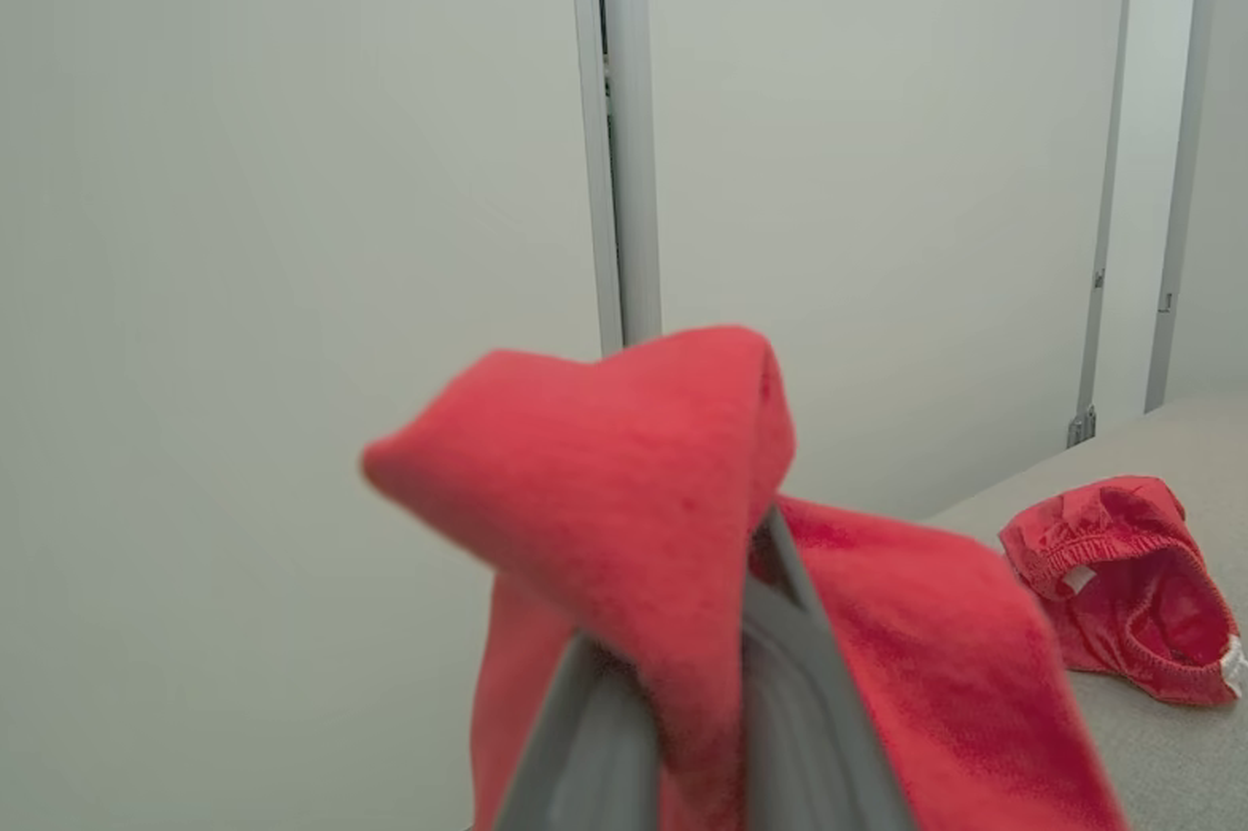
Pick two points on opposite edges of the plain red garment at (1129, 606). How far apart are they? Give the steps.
Actual size ≈ 13.4 cm
Endpoints: (1075, 489), (1173, 701)
Apparent size = √((1173 - 1075)² + (701 - 489)²) = 234 px
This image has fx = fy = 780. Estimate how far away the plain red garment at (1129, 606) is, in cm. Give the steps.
Distance from the camera = focal length × actual size / apparent size = 780 × 13.4 / 234 = 44.7 cm
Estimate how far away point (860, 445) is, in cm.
107.1
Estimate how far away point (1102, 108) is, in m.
1.340
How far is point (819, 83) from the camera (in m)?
0.867
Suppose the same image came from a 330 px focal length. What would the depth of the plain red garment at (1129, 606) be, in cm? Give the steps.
Distance from the camera = focal length × actual size / apparent size = 330 × 13.4 / 234 = 18.9 cm
